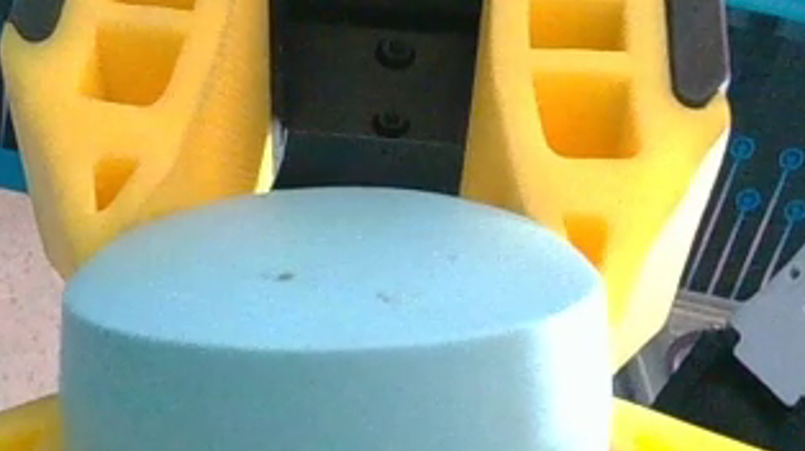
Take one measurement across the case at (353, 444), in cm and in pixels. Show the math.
Actual size ≈ 3.8 cm
Edges: (67, 444), (608, 444)
Size in pixels = 608 - 67 = 541 px
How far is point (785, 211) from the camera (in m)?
0.726
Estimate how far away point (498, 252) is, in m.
0.080
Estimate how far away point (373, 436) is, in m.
0.061
